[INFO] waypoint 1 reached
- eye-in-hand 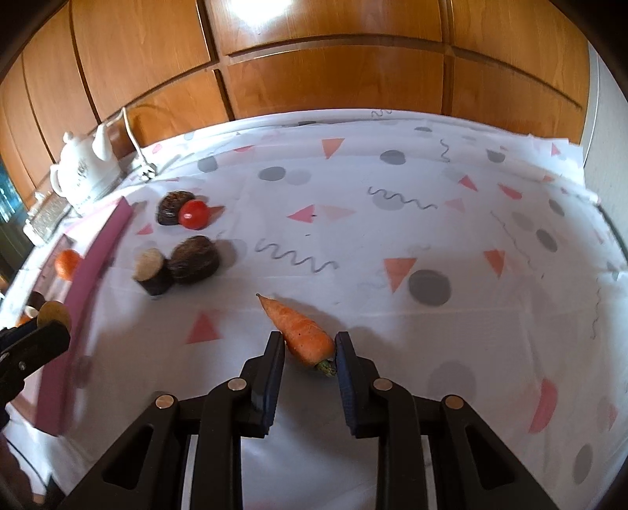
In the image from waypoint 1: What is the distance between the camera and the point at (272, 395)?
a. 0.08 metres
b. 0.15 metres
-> a
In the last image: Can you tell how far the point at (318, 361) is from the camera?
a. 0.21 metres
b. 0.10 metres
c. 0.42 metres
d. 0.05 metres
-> b
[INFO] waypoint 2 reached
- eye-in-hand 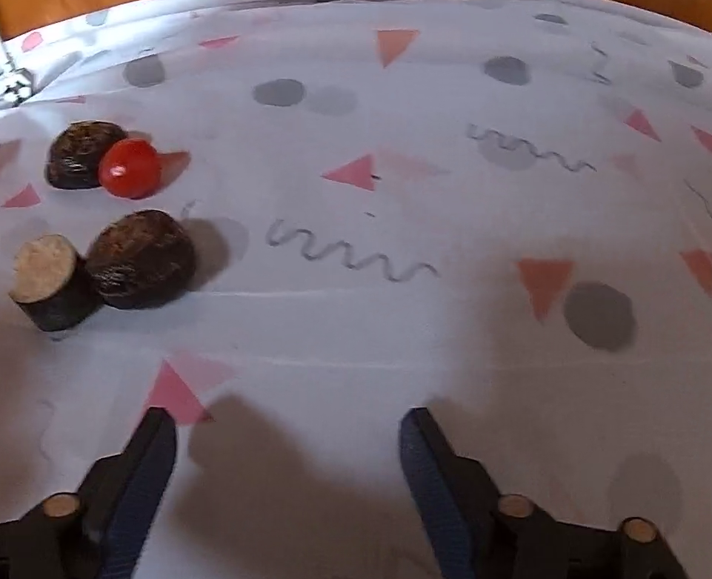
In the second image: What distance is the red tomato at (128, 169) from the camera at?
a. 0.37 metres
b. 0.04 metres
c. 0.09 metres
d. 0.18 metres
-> d
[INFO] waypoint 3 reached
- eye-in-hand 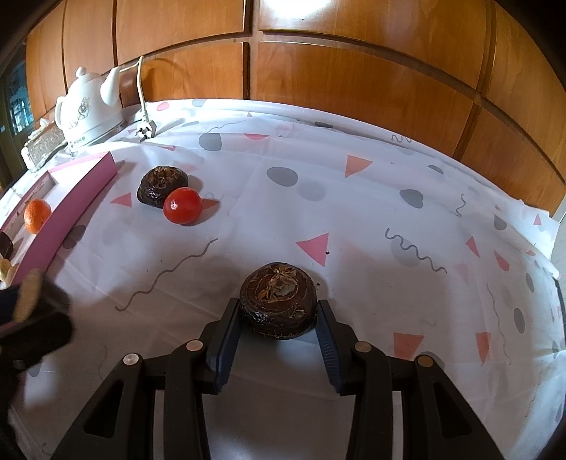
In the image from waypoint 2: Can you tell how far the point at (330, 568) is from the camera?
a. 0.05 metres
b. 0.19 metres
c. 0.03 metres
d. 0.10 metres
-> d
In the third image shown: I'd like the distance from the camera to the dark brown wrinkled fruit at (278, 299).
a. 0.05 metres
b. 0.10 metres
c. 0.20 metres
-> b
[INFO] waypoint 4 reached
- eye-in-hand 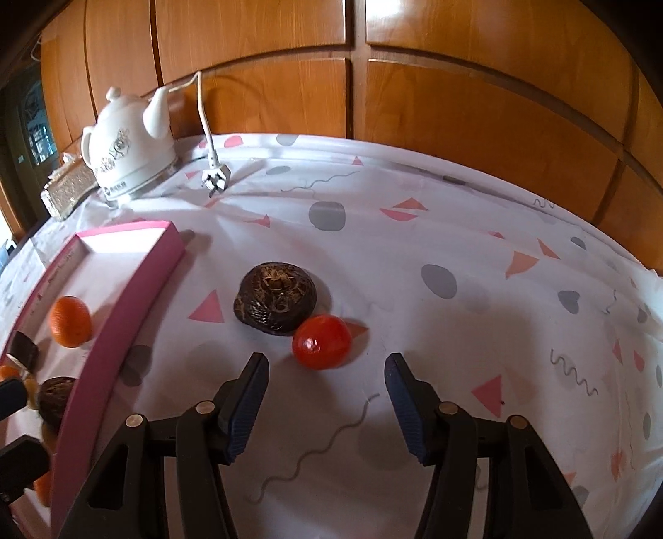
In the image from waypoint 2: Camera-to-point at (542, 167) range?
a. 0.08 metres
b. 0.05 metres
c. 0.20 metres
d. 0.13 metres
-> c
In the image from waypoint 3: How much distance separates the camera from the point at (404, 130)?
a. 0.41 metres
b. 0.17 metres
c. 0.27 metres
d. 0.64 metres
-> c
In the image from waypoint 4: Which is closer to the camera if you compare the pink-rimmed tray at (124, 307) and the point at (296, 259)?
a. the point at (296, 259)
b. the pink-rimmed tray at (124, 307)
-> b
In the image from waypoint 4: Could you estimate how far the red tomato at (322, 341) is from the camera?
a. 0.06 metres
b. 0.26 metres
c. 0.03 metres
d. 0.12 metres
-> d
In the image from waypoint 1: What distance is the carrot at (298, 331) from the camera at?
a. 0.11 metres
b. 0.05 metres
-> a
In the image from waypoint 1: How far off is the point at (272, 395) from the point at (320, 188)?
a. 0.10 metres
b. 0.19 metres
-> b
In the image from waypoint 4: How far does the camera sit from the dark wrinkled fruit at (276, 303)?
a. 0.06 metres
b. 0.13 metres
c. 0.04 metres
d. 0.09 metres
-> b
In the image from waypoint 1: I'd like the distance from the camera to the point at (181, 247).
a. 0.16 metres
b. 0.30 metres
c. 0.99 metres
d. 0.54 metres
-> a
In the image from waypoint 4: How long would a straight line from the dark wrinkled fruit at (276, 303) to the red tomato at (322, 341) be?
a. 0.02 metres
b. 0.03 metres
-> b
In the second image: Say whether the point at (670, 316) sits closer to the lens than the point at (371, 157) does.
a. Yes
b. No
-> a
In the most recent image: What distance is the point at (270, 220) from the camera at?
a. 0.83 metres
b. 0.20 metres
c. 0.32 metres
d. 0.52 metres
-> b
